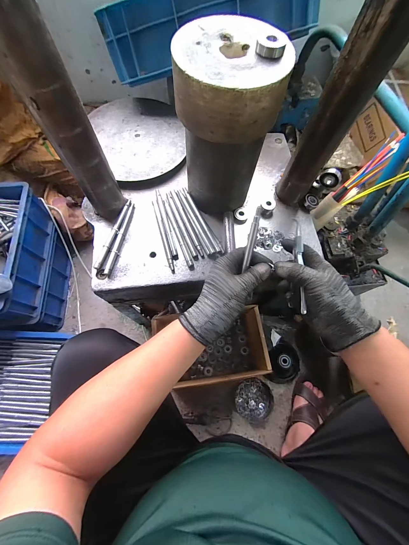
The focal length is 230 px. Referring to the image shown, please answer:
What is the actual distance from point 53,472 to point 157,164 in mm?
530

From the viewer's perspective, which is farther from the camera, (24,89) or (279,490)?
(279,490)

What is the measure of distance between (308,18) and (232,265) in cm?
53.1

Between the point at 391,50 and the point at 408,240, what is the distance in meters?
1.088

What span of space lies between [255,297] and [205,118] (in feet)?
1.841

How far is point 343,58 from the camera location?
27.9cm

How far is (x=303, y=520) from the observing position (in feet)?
0.881

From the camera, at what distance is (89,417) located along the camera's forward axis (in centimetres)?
26.8

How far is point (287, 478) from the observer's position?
0.316 meters

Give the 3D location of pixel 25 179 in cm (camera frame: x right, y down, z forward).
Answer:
(-63.3, -33.1, 79.9)

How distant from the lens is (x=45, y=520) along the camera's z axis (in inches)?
8.02

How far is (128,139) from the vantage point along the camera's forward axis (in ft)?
1.746

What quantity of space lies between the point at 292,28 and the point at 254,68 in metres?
0.355

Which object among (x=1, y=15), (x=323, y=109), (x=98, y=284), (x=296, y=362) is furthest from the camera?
(x=296, y=362)

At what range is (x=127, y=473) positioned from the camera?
36.1cm

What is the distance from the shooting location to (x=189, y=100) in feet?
0.904

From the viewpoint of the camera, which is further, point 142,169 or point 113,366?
point 142,169

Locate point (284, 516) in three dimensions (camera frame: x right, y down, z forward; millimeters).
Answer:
(95, 289, 267)

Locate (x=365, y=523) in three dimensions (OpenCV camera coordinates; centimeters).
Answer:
(22.7, 35.4, 31.7)

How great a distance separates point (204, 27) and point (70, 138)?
0.741 feet

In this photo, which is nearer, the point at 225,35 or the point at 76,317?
the point at 225,35

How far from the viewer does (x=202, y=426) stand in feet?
2.402

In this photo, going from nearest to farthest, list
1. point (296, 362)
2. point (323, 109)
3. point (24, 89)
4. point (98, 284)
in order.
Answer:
point (24, 89) → point (323, 109) → point (98, 284) → point (296, 362)
